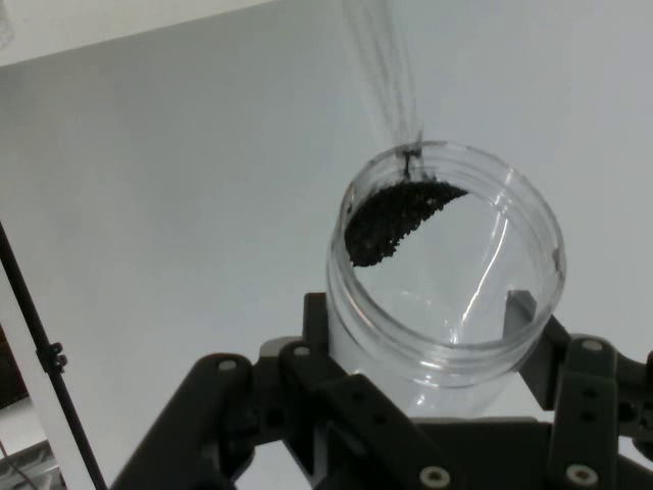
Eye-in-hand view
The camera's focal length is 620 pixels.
Between the surface at <521, 126> and the surface at <129, 223>, the distance is 656 mm.
The camera sees the surface at <585, 165> at a depth of 893 mm.
The image puts the surface at <446, 86> at a depth of 943 mm.
Between the surface at <129, 223> and the surface at <521, 126>, the greater distance from the camera belongs to the surface at <129, 223>.
Between the surface at <111, 140> and the surface at <446, 86>, the distance is 552 mm.
From the look of it, the surface at <496, 110> is 917 mm from the camera.
As the crow flies, the surface at <496, 110> to the surface at <340, 78> is 267 mm.
